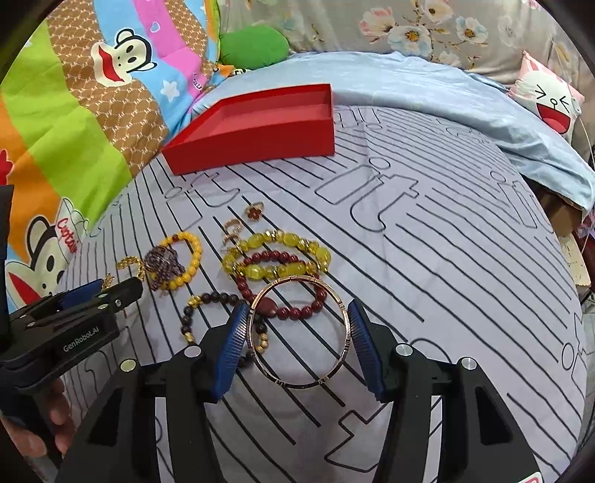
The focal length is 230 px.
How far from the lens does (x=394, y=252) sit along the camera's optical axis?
0.549 ft

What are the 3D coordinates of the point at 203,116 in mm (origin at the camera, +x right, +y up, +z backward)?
(-180, 252, -355)

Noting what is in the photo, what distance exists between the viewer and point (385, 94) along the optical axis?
35.8 cm

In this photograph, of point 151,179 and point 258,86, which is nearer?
point 151,179

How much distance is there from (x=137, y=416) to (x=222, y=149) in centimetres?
29.0

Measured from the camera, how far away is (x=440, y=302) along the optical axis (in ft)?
0.45

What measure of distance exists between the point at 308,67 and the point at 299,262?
0.79 m

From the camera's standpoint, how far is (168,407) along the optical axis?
4.6 cm

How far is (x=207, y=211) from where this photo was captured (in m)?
0.23

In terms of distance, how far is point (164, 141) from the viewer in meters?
0.42

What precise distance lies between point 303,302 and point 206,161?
0.24 metres

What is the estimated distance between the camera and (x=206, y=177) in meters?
0.28

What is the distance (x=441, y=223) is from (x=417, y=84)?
0.49 meters

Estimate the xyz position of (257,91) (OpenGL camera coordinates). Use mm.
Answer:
(-86, 330, -393)

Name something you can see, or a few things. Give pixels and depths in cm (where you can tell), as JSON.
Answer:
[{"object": "brown bead bracelet", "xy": [215, 297]}, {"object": "striped bedspread", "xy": [446, 260], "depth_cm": 15.5}, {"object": "dark red bracelet", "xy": [297, 310]}, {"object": "translucent yellow bracelet", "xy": [293, 237]}, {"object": "yellow bead bracelet", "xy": [193, 260]}, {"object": "red-stone ring", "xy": [255, 212]}]

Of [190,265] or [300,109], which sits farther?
[300,109]

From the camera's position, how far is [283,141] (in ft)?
0.83

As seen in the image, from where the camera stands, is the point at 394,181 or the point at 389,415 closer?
the point at 389,415
